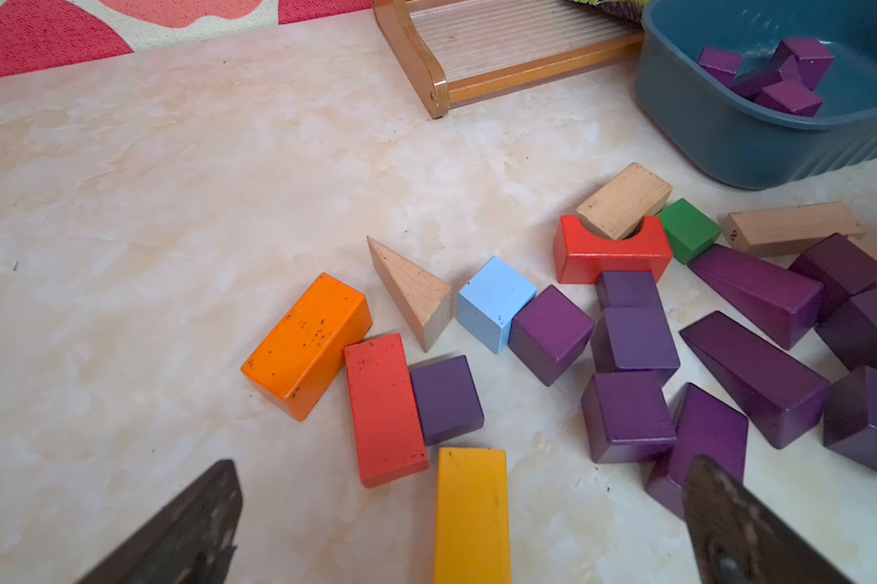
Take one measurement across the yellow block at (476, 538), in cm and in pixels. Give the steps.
Actual size: about 2.9 cm
Opposite edges: (435, 538), (509, 538)
Size in pixels = 509 - 435 = 74 px
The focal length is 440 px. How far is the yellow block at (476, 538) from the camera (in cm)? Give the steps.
Depth = focal length * actual size / size in pixels = 440 * 2.9 / 74 = 17.2 cm
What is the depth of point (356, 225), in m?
0.290
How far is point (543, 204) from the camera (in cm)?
29.9
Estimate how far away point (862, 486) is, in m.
0.194
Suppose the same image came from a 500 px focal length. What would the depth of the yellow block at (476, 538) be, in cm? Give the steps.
Depth = focal length * actual size / size in pixels = 500 * 2.9 / 74 = 19.6 cm
